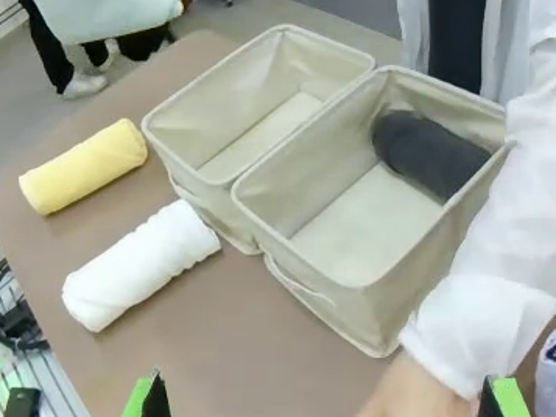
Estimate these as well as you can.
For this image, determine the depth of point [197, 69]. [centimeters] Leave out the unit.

107.8

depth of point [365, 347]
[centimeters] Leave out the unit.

60.7

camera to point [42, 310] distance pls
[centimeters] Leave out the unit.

78.7

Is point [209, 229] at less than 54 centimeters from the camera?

no

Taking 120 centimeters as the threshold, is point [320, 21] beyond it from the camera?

yes

